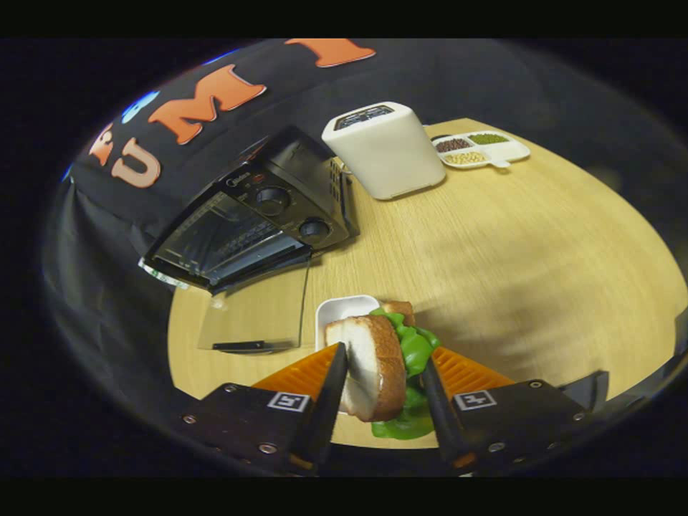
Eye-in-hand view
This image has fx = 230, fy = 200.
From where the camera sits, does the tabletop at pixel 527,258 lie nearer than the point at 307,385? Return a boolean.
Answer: false
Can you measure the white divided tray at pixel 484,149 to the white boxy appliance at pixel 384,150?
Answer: 20.2 centimetres
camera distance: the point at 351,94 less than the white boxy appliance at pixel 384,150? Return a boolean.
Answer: false
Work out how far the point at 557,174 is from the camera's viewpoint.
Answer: 21.9 centimetres
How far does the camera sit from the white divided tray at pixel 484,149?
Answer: 31.3 centimetres
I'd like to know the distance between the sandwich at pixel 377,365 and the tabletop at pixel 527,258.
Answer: 21.0 centimetres
